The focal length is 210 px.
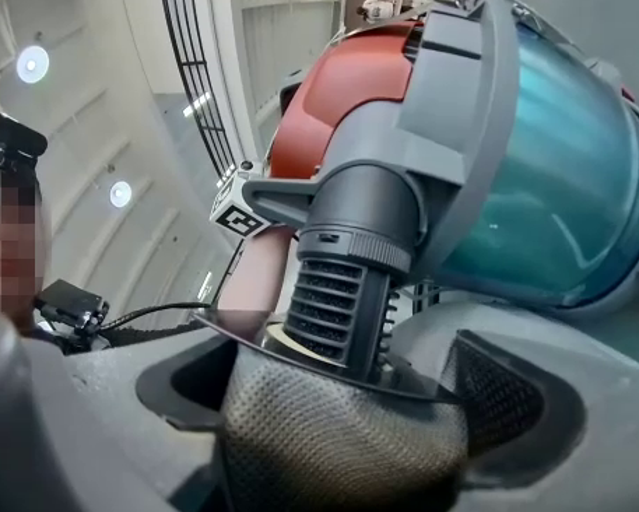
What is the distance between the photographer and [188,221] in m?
6.965

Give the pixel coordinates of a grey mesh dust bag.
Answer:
(347, 445)

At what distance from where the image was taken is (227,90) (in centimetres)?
249.0

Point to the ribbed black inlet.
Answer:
(337, 284)

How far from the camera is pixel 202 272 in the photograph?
825.6 centimetres

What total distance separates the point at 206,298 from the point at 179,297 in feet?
3.822

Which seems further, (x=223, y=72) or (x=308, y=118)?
(x=223, y=72)

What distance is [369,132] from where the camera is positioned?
0.092 m

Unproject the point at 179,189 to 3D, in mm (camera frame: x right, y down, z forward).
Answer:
(-4077, -1781, 5468)

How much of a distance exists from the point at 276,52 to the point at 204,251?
729.8 cm

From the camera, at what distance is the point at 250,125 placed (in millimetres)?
3044

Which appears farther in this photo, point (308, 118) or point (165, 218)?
point (165, 218)

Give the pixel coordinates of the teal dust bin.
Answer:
(555, 189)

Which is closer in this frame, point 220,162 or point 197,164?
point 220,162

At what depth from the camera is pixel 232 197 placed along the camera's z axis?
0.267m

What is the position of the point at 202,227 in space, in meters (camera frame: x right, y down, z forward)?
(-4.232, -0.933, 7.223)

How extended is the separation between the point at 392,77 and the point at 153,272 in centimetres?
802.6

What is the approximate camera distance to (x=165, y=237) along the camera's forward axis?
620.5cm

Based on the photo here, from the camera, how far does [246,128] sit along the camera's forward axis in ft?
10.113

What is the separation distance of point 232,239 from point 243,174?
8.717m
